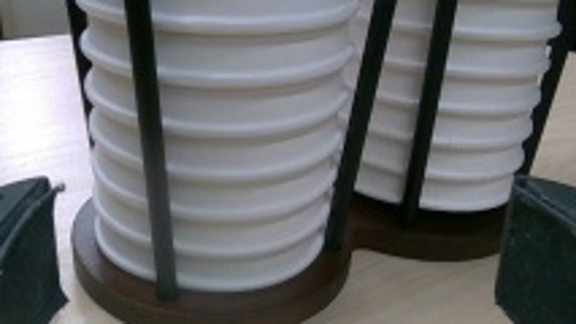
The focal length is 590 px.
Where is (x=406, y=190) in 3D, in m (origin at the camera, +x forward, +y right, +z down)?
(0.233, 0.045, 0.011)

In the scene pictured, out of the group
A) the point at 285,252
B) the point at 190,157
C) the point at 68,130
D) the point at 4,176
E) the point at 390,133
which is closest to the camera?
the point at 190,157

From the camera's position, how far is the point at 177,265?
7.32 inches

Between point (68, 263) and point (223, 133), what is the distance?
0.10 meters

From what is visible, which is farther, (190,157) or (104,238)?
(104,238)

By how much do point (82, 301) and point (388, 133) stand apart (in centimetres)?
12.8

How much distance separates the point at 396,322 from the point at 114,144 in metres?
0.11

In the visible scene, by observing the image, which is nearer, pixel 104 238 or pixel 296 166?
pixel 296 166

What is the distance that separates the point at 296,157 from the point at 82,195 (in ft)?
0.41

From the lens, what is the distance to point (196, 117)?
0.530 feet

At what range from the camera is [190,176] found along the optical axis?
6.66 inches

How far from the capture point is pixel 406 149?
23.0 centimetres

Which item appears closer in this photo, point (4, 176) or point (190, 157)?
point (190, 157)

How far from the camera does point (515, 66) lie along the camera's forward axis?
0.22 meters

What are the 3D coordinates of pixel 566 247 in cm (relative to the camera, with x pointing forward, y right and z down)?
(8.7, 3.9, 1.2)

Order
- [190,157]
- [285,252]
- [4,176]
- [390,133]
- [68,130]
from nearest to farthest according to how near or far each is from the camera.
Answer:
[190,157] < [285,252] < [390,133] < [4,176] < [68,130]

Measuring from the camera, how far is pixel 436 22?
8.00 inches

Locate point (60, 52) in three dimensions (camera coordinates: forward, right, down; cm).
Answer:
(45.4, -18.2, -8.8)

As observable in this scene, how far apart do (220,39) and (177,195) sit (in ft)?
0.16

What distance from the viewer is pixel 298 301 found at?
0.19 m

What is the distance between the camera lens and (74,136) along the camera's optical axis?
31.6 centimetres

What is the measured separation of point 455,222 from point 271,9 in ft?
0.43

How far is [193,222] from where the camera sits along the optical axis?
0.584ft
